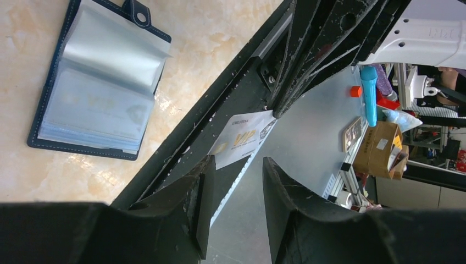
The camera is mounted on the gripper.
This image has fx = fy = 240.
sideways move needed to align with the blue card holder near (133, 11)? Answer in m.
Left by 0.105 m

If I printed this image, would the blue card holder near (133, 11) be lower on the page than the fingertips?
No

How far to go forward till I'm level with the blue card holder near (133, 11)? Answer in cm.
16.4 cm

